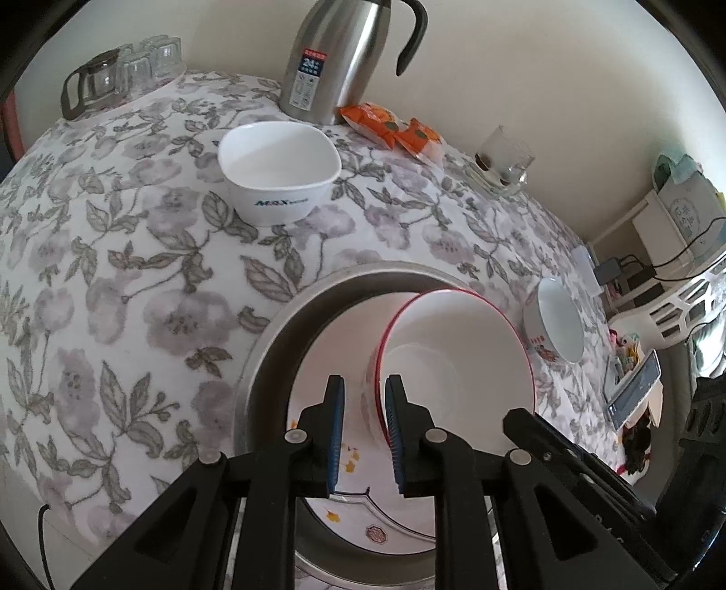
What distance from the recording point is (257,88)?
1.143 feet

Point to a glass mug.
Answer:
(504, 161)

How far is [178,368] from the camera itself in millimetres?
174

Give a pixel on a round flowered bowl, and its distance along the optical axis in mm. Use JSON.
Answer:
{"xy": [556, 325], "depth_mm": 315}

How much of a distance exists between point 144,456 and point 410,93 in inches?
25.15

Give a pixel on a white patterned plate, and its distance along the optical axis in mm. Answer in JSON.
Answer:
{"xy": [350, 463], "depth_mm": 158}

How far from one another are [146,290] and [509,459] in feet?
0.856

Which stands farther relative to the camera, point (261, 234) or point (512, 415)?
point (261, 234)

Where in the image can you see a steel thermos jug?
(340, 55)

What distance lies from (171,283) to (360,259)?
177 mm

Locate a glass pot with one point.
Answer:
[100,81]

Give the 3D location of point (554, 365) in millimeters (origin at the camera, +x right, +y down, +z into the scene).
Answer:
(269, 74, 318)

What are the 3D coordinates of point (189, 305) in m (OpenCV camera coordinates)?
(-0.139, -0.006, 0.195)

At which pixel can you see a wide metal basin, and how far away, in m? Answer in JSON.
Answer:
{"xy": [277, 341], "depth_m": 0.149}

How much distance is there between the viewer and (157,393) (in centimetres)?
16.1

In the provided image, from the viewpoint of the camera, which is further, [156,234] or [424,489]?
[156,234]

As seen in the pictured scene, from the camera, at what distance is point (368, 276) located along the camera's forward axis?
0.607 feet

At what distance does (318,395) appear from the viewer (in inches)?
5.94

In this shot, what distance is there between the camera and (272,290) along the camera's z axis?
0.225 m

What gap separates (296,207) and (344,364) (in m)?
0.147

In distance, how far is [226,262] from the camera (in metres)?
0.220

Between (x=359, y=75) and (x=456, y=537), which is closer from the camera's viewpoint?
(x=456, y=537)

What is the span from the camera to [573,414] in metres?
0.298
